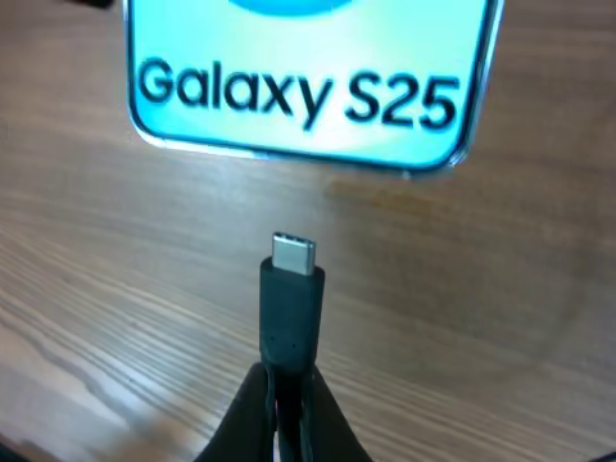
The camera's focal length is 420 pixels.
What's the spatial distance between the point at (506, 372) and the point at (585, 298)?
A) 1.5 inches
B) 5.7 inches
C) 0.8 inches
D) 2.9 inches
D)
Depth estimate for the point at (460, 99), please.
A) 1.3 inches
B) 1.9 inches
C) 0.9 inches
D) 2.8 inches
D)
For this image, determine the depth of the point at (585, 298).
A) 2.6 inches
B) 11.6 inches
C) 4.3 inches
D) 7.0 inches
B)
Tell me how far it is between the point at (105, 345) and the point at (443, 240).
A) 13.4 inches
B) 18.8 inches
A)
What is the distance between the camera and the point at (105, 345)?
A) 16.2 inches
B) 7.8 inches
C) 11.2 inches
A)
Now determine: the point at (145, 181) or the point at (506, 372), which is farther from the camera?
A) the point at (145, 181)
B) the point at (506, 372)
A)
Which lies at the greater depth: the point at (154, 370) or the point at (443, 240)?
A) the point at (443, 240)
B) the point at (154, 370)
B)
